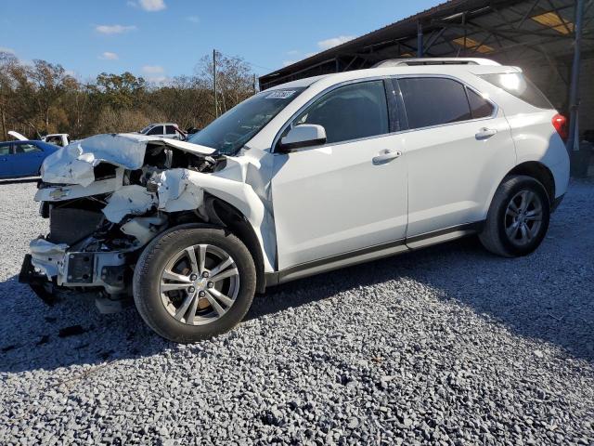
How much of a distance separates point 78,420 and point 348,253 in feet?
6.73

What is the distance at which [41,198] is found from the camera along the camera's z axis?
3.15 metres

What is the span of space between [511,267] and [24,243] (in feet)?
19.4

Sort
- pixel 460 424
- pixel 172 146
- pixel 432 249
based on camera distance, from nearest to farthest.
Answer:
pixel 460 424
pixel 172 146
pixel 432 249

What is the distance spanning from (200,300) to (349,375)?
112 cm

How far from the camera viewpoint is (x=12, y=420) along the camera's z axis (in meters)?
2.21

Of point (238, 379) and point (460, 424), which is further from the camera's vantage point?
point (238, 379)

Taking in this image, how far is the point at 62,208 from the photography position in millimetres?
3264

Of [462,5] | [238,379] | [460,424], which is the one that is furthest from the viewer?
[462,5]

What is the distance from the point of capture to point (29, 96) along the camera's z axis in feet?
124

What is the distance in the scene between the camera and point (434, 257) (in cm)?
445

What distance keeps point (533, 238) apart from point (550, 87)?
55.8ft

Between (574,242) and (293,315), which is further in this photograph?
(574,242)

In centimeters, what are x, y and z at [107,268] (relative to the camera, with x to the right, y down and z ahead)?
(-120, 29, 274)

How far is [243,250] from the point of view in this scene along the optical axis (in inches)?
116

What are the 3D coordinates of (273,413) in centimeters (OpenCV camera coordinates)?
(-12, 96, 217)

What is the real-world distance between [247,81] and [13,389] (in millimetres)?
40870

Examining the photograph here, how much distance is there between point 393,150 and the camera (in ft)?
11.2

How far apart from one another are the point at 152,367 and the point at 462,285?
8.40ft

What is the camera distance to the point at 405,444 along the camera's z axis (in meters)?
1.93

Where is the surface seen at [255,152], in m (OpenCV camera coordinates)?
(-0.29, -0.50, 3.07)

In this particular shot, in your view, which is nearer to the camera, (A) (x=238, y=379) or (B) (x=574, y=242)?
(A) (x=238, y=379)

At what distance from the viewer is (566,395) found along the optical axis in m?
2.22
